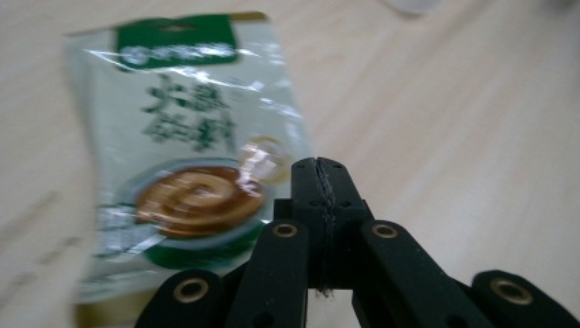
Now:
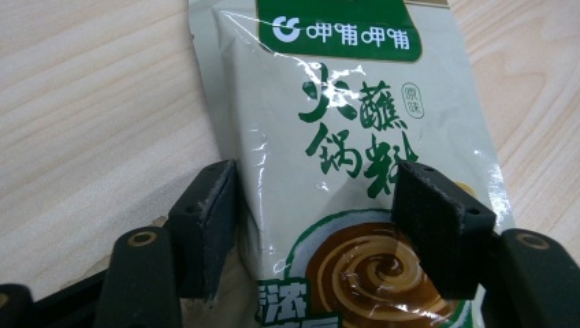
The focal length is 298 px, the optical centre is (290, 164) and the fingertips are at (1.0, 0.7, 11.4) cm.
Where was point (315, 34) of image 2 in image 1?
[158, 56]
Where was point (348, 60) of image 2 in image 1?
[183, 68]
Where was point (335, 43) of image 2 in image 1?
[174, 58]
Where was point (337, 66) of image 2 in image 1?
[174, 73]
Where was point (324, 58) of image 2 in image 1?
[165, 69]
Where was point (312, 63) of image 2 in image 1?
[154, 74]
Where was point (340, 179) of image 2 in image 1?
[172, 144]
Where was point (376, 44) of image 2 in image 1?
[206, 54]
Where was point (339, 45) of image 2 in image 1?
[177, 60]
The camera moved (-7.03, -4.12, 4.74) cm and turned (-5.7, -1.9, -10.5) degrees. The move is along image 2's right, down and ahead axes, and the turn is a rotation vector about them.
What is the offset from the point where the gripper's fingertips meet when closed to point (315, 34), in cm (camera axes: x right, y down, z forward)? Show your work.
Same point in image 1: (158, 56)
Lens distortion: small
Corrected for the turn = (158, 56) rotated by (5.7, 1.9, 10.5) degrees = (189, 0)
Parallax in x = 189 − 315 = -126 px
Pixels from centre = 189 − 290 = -101 px
Depth = (focal length × move right − pixels from centre × move ahead) / parallax = (298 × (-7.03) − (-101) × 4.74) / (-126) = (-2094.94 − (-478.74)) / (-126) = -1616.2 / (-126) = 12.8 cm
Right of the camera = (x − centre x) × depth / focal length = (315 − 290) × 12.8 / 298 = 1.1 cm
Down from the camera = (y − centre y) × depth / focal length = (34 − 164) × 12.8 / 298 = -5.6 cm
Offset = (right, down, depth) − fingertips = (1.1, -5.6, 12.8) − (1.0, 0.7, 11.4) = (0.1, -6.3, 1.4) cm
If I closed now, would that point be between the fingertips? no
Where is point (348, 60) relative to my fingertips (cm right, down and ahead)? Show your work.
Same point in image 1: (183, 68)
Lens distortion: small
Corrected for the turn = (183, 68) rotated by (5.7, 1.9, 10.5) degrees = (212, 18)
Parallax in x = 212 − 348 = -136 px
Pixels from centre = 212 − 290 = -78 px
Depth = (focal length × move right − pixels from centre × move ahead) / parallax = (298 × (-7.03) − (-78) × 4.74) / (-136) = (-2094.94 − (-369.72)) / (-136) = -1725.22 / (-136) = 12.7 cm
Right of the camera = (x − centre x) × depth / focal length = (348 − 290) × 12.7 / 298 = 2.5 cm
Down from the camera = (y − centre y) × depth / focal length = (60 − 164) × 12.7 / 298 = -4.4 cm
Offset = (right, down, depth) − fingertips = (2.5, -4.4, 12.7) − (1.0, 0.7, 11.4) = (1.5, -5.1, 1.3) cm
If I closed now, would that point be between the fingertips? no
